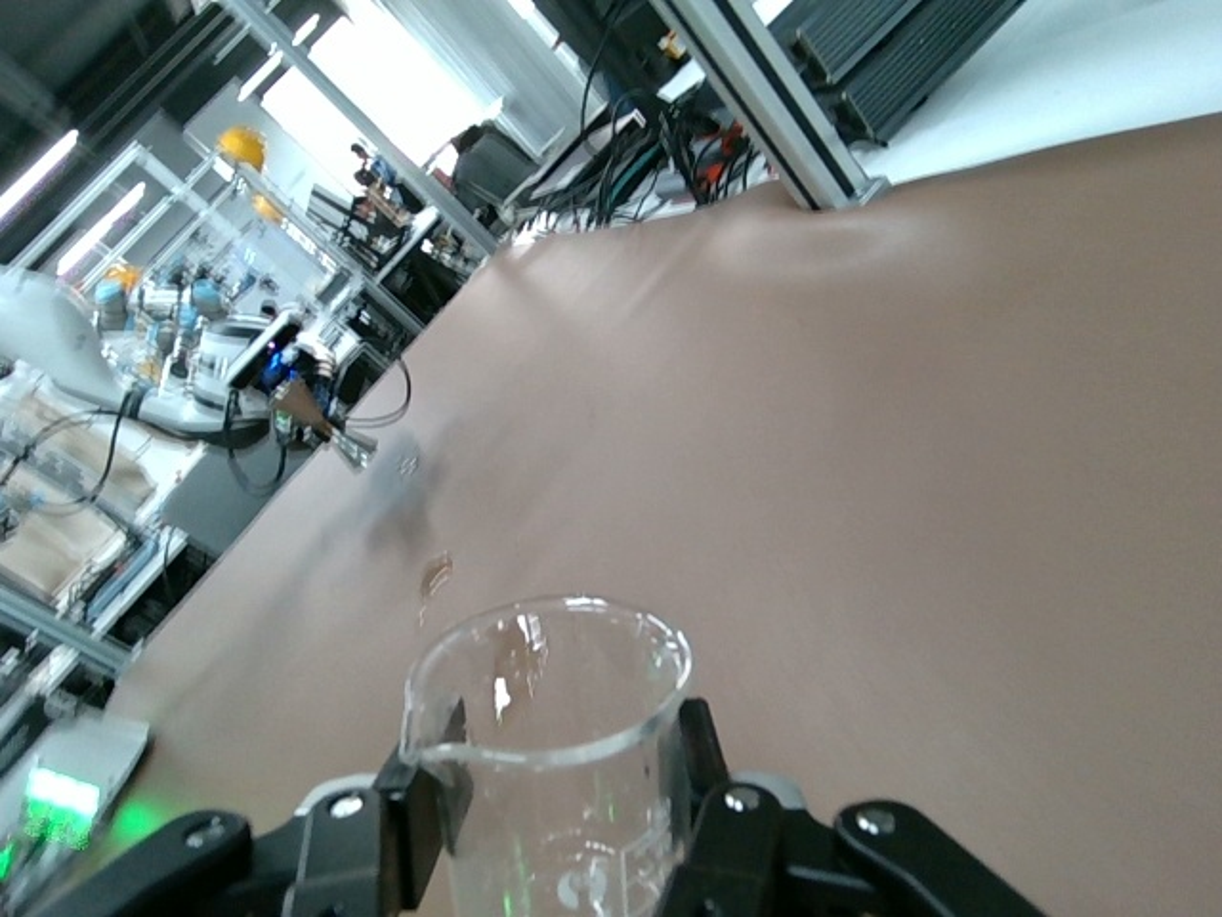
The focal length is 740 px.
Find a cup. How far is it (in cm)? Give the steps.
Pixel: (562, 774)
Edge pixels: (401, 757), (682, 757)
Size in the image = 682 - 401 = 281 px
Actual size ≈ 5.1 cm
Depth = focal length × actual size / size in the image = 740 × 5.1 / 281 = 13.4 cm
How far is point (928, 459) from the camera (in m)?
0.350
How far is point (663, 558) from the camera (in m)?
0.449
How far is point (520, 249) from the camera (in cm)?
145.6
